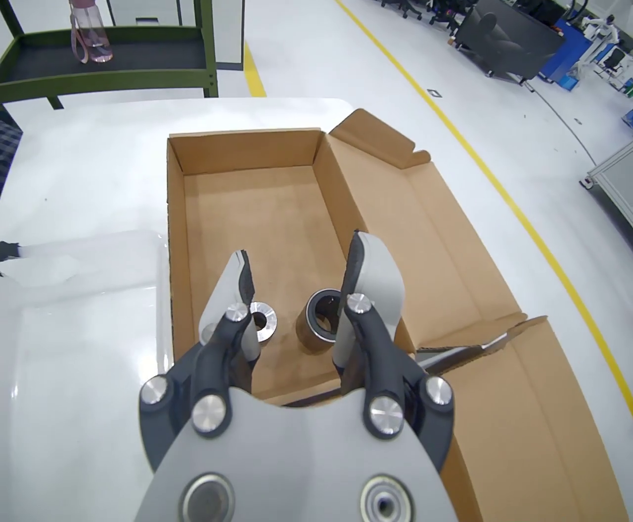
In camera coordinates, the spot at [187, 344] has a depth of 22 cm.
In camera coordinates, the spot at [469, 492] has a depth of 18 cm.
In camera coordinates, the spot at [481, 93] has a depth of 236 cm.
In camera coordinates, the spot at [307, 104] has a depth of 48 cm.
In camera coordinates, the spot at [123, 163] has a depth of 35 cm.
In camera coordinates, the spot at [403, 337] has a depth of 24 cm.
